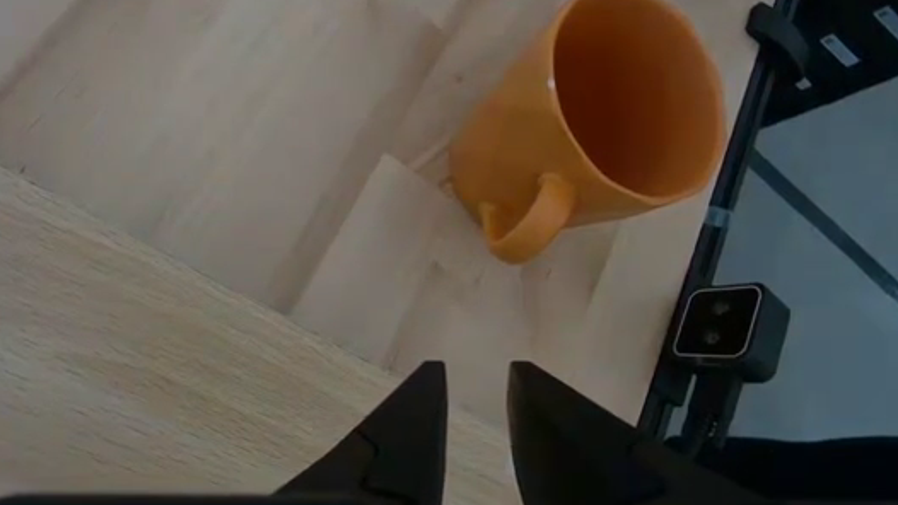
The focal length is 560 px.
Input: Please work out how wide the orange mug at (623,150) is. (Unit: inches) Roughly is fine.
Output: It measures about 3in.
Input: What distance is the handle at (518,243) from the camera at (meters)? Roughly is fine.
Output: 0.21m or so.
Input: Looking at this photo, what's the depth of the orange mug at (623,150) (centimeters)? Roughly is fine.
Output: Around 26cm.
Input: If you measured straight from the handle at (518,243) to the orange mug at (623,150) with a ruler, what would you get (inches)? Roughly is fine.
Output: I'd say 4in.
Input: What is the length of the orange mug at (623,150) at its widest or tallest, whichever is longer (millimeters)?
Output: I'd guess 123mm.
